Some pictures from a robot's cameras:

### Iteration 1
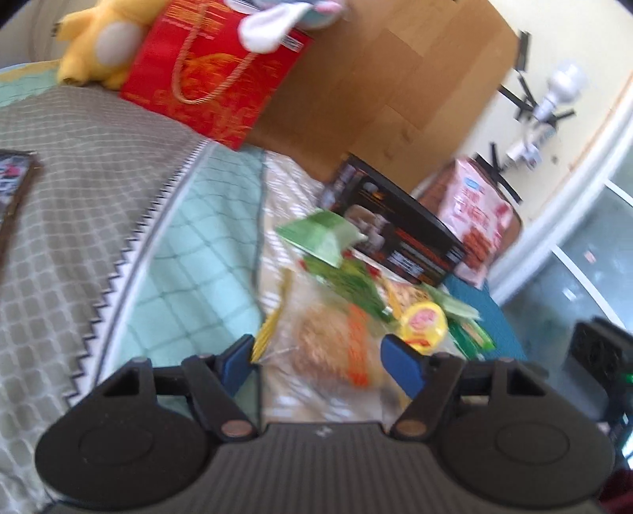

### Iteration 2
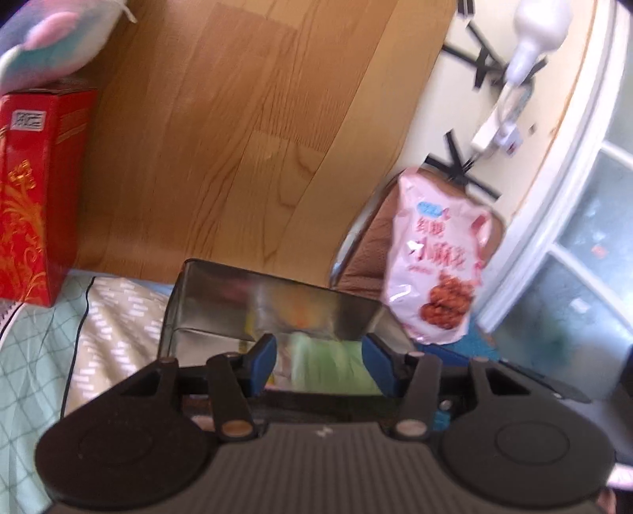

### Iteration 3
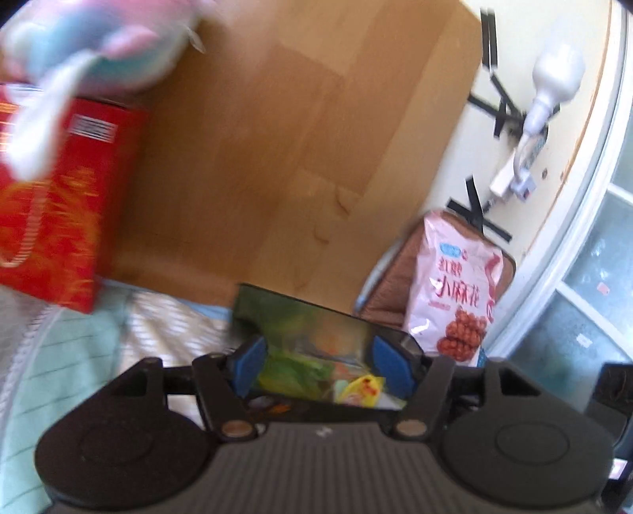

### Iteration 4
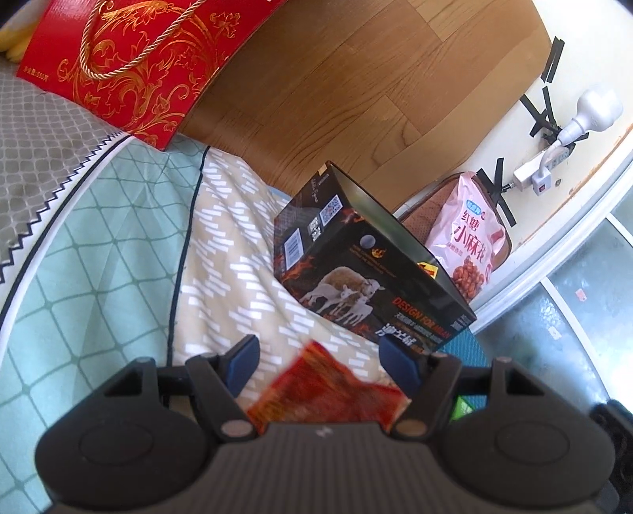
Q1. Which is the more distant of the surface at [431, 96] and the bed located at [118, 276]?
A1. The surface at [431, 96] is further away.

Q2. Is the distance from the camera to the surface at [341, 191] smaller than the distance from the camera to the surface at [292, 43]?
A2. yes

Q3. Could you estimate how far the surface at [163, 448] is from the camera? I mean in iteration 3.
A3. Roughly 0.049 m from the viewpoint.

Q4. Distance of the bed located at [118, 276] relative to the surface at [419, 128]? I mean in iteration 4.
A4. Estimated: 0.396 m.

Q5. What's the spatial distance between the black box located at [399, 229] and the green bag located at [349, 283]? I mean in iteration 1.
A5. approx 0.131 m

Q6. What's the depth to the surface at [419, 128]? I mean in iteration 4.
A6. Around 0.364 m.

